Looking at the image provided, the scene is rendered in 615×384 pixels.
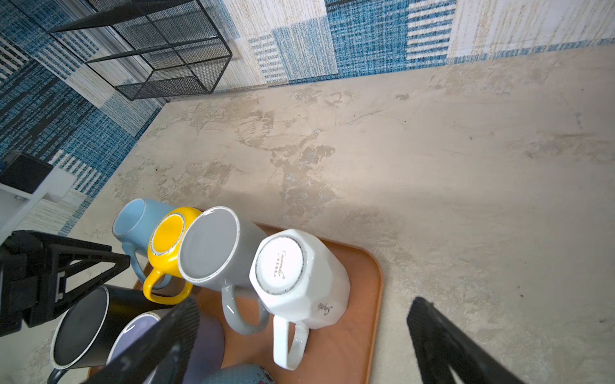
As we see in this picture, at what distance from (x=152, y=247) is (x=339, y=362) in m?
0.248

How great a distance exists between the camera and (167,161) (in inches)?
21.40

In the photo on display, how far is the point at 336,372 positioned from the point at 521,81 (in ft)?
1.466

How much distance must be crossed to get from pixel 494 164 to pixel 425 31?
25.6 centimetres

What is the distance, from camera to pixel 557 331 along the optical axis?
0.624 feet

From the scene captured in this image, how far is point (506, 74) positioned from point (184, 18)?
0.647m

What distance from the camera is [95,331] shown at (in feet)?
0.766

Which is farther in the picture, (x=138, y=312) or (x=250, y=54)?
(x=250, y=54)

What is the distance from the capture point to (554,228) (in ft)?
0.738

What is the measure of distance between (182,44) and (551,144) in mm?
654

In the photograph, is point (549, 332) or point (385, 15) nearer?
point (549, 332)

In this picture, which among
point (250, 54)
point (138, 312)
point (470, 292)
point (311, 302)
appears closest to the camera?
point (311, 302)

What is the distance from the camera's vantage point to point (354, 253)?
0.274 metres

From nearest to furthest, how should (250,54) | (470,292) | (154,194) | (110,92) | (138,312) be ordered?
1. (470,292)
2. (138,312)
3. (154,194)
4. (250,54)
5. (110,92)

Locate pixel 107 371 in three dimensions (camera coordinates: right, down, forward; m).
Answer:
(-0.051, 0.044, 0.056)

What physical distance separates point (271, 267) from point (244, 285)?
0.212 feet

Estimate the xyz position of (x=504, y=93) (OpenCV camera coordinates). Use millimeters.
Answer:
(296, -133, 319)

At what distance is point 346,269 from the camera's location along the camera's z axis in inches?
10.64

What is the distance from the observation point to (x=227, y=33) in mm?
501

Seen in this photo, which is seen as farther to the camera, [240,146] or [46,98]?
[46,98]

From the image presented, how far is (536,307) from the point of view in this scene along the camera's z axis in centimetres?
20.2

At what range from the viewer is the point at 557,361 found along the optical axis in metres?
0.182

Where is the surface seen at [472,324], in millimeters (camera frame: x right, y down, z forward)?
(164, 124, 210)
